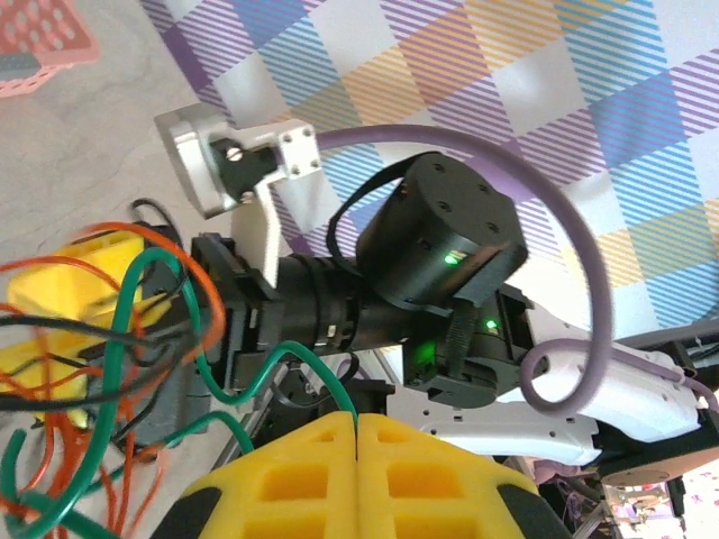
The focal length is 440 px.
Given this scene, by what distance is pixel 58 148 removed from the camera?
384 millimetres

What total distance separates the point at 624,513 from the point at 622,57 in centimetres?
323.7

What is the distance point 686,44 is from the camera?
48.5 centimetres

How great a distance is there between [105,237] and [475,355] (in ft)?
0.68

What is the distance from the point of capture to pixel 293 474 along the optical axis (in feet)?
0.23

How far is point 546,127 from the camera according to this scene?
1.839 ft

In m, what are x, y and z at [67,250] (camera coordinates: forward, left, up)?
(0.216, 0.141, 0.010)

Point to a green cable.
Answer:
[294, 350]

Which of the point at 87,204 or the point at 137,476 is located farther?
the point at 87,204

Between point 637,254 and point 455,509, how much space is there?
671mm

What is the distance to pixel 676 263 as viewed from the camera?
600 mm

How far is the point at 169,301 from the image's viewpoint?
0.17 m

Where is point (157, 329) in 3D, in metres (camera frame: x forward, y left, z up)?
(0.162, 0.072, -0.022)

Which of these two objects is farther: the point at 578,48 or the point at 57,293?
the point at 578,48

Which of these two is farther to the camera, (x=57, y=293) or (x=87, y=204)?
(x=87, y=204)

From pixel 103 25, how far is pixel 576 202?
61.3cm

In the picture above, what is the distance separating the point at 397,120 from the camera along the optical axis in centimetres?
60.3

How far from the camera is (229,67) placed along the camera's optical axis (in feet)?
2.06
